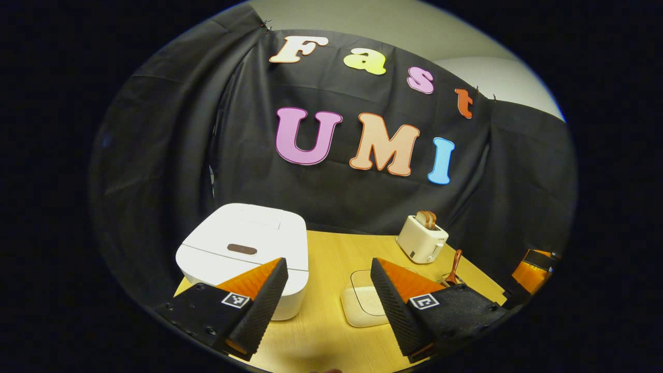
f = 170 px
- How far is the wooden table at pixel x=331, y=248 away from the white toaster at pixel x=421, y=241? Report lengths in m. A rough figure will do.
- That's roughly 0.34 metres.
- How far is the surface at x=225, y=210 away from the white rice cooker at pixel x=242, y=248? Report lengths in m. A rough figure will do.
- That's roughly 0.17 metres.
- How far is the surface at x=314, y=94 away from the surface at x=404, y=176? Report lengths in m. A rough figure will do.
- That's roughly 0.62 metres.
